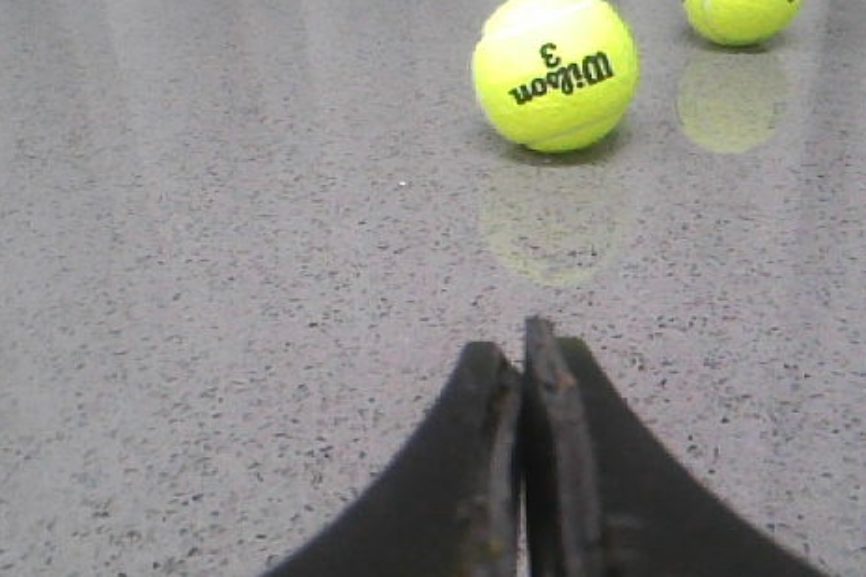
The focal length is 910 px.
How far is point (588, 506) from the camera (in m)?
0.076
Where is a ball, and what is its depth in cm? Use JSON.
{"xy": [557, 51], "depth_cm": 34.9}
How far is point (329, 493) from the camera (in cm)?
20.8
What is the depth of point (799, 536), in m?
0.195
